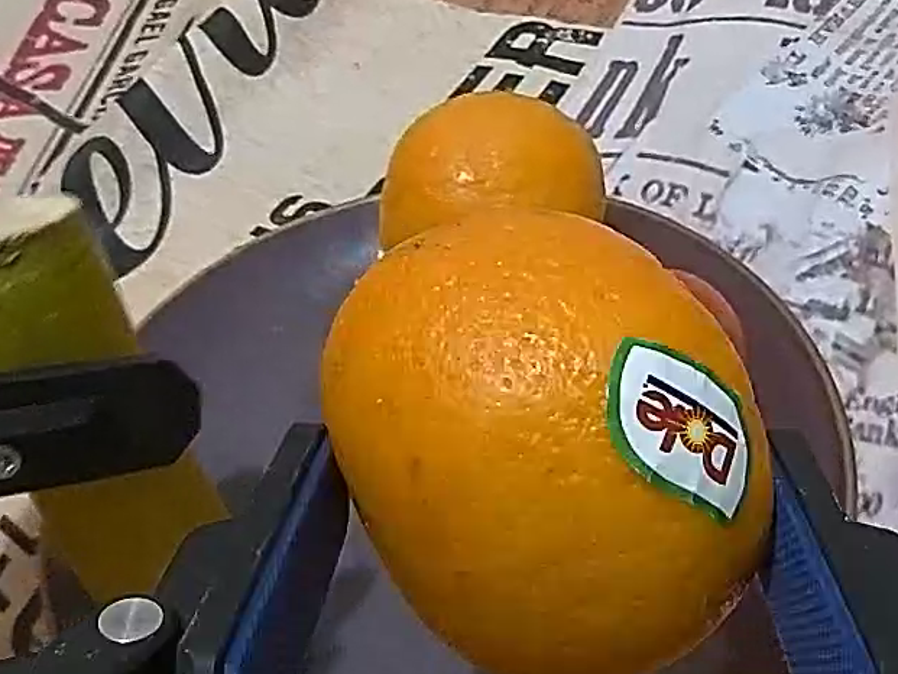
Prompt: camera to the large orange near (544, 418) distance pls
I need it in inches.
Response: Maybe 3.4 in.

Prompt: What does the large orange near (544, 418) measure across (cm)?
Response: It measures about 4.5 cm.

